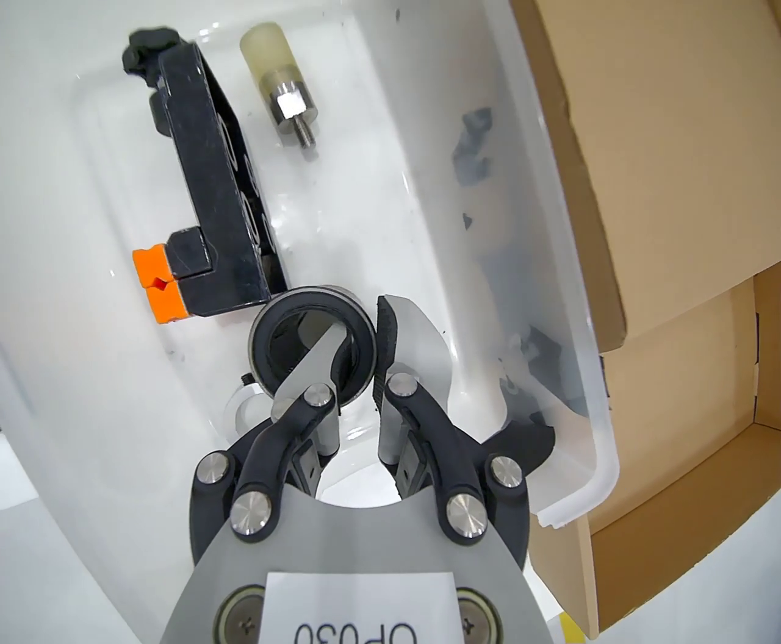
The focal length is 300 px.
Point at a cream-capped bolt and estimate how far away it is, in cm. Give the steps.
Position in the image: (279, 78)
Edge pixels: (255, 25), (308, 147)
Apparent span = √((308 − 255)² + (147 − 25)²) = 133 px
Real span ≈ 6.6 cm
Depth = focal length × real span ÷ apparent span = 300 × 6.6 ÷ 133 = 14.9 cm
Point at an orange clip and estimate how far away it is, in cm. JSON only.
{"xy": [208, 201], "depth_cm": 11.4}
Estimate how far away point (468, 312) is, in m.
0.193
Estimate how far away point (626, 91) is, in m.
0.142
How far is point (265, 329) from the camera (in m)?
0.120
